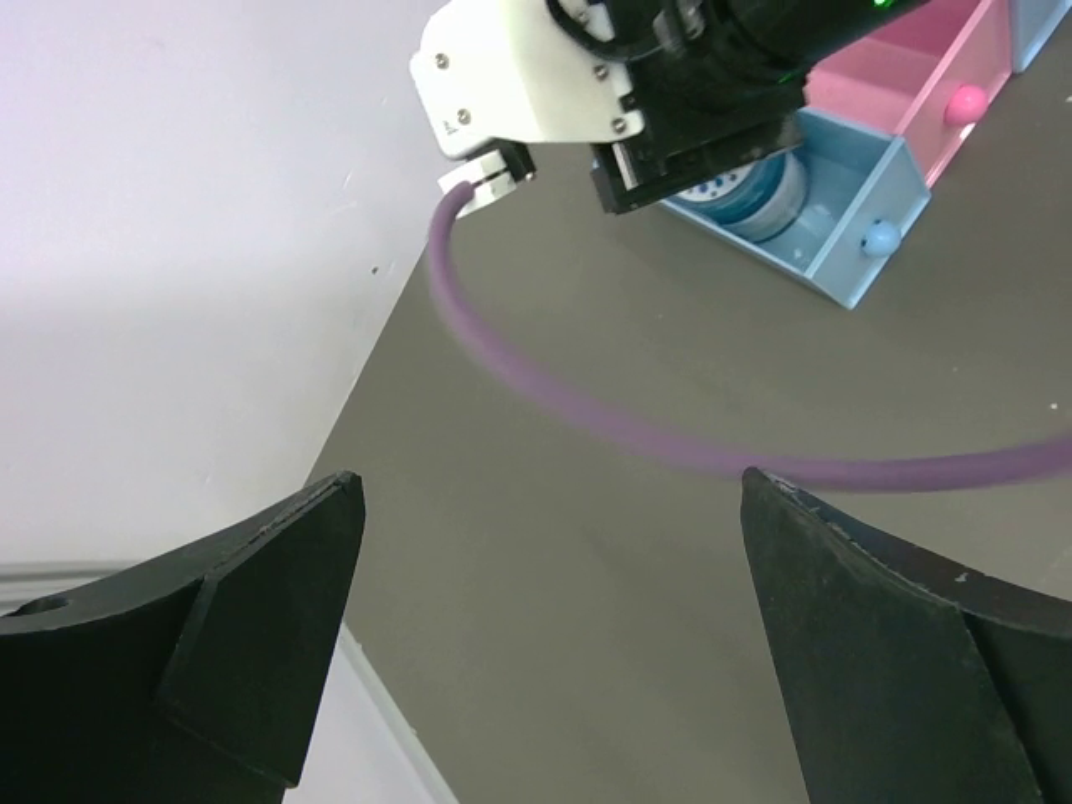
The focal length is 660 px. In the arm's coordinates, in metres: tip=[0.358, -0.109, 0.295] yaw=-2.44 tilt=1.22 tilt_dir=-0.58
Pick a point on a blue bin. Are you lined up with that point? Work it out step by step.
Blue bin: at (868, 193)
Where the gripper would land if lowered straight down: (865, 533)
Error right in the image ≈ 0.038 m
Error up in the image ≈ 0.152 m
Image right, in the arm's axes = (cos(yaw), sin(yaw)) = (cos(-2.44), sin(-2.44)) = (-0.764, -0.645)
Image up, in the arm's axes = (-sin(yaw), cos(yaw)) = (0.645, -0.764)
Move = error right × image right + error up × image up = 0.038 × (-0.764, -0.645) + 0.152 × (0.645, -0.764) = (0.069, -0.141) m
Target = tip + move = (0.358, -0.109) + (0.069, -0.141) = (0.427, -0.250) m
Length of the move = √(0.069² + (-0.141)²) = 0.157 m
Lined up (within 0.02 m)? 0.157 ≥ 0.02, so no
